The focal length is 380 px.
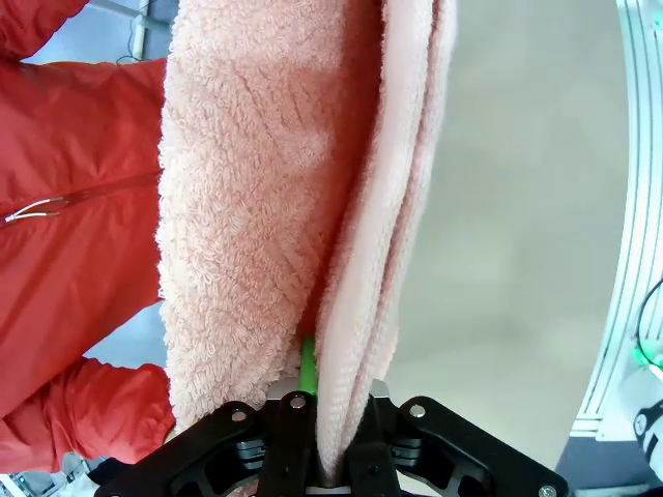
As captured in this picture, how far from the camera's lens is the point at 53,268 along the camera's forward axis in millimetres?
330

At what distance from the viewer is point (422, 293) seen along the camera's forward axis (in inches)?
20.52

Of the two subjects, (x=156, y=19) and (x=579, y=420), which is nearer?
(x=579, y=420)

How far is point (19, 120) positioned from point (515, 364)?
69.1 centimetres

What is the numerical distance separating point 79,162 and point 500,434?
70.4 cm

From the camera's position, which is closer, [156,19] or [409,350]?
[409,350]

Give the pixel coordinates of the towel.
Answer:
[300,228]

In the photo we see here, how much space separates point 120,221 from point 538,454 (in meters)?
0.72

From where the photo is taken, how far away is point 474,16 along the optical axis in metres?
0.41

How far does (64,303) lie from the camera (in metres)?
0.35

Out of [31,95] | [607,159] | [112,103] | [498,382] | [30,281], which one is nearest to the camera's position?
[31,95]

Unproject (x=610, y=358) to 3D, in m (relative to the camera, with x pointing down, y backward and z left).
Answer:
(0.204, -0.569, -0.546)

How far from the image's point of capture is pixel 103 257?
0.39 meters

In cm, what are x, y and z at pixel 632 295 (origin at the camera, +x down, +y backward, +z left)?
(7.7, -53.5, -56.0)

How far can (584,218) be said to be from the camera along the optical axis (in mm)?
426

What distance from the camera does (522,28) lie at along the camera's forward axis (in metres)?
0.40

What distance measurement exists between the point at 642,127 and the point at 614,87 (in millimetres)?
193

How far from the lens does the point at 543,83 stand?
0.41 metres
